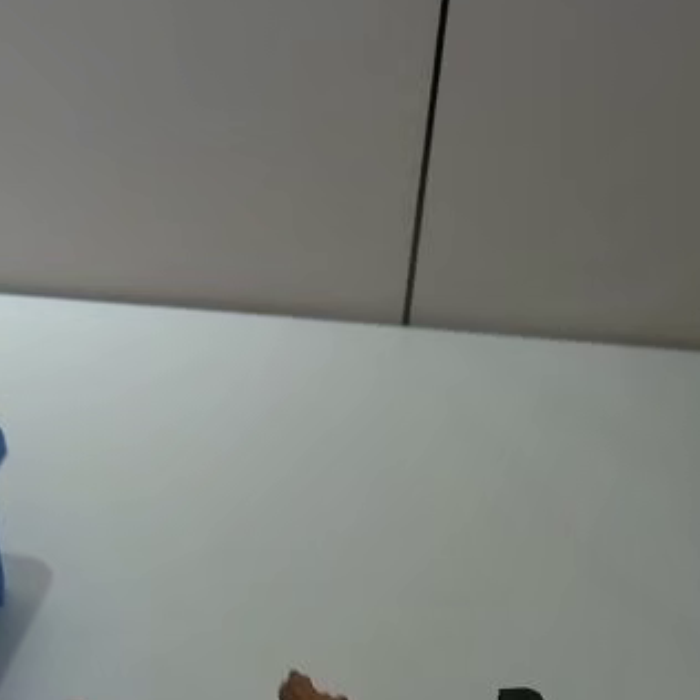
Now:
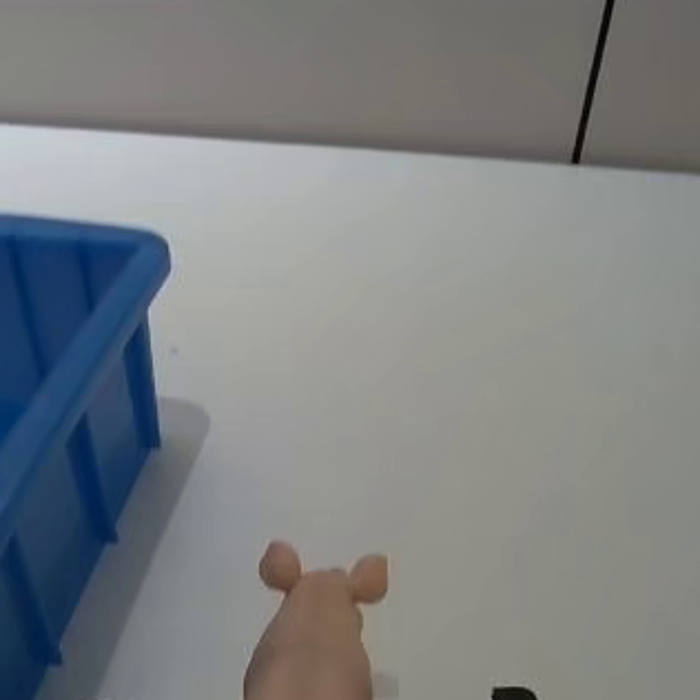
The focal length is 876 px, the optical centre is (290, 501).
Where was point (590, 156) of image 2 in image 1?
[418, 314]
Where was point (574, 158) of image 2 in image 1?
[405, 317]
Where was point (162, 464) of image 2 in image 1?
[4, 618]
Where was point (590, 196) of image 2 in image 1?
[417, 355]
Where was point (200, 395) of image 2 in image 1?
[42, 548]
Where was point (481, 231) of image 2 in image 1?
[315, 389]
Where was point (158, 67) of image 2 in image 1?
[33, 240]
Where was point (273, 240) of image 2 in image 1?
[128, 399]
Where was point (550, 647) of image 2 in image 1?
out of view
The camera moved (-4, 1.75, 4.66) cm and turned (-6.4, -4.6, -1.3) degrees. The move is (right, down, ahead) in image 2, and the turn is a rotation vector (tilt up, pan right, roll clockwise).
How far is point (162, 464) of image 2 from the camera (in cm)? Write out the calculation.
In image 1: (4, 618)
Lens distortion: small
With the camera's turn undone = (4, 618) rotated by (6.4, 4.6, 1.3) degrees = (81, 512)
Disparity in x = 81 − 162 = -81 px
Pixels from centre = 81 − 290 = -209 px
Depth = (focal length × move right − pixels from centre × move ahead) ÷ disparity = (876 × (-4) − (-209) × 4.66) ÷ (-81) = (-3504 − (-973.94)) ÷ (-81) = -2530.06 ÷ (-81) = 31.2 cm
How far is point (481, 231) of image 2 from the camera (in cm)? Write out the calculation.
In image 1: (315, 389)
Lens distortion: small
With the camera's turn undone = (315, 389) rotated by (6.4, 4.6, 1.3) degrees = (391, 288)
Disparity in x = 391 − 481 = -90 px
Pixels from centre = 391 − 290 = 101 px
Depth = (focal length × move right − pixels from centre × move ahead) ÷ disparity = (876 × (-4) − 101 × 4.66) ÷ (-90) = (-3504 − 470.66) ÷ (-90) = -3974.66 ÷ (-90) = 44.2 cm
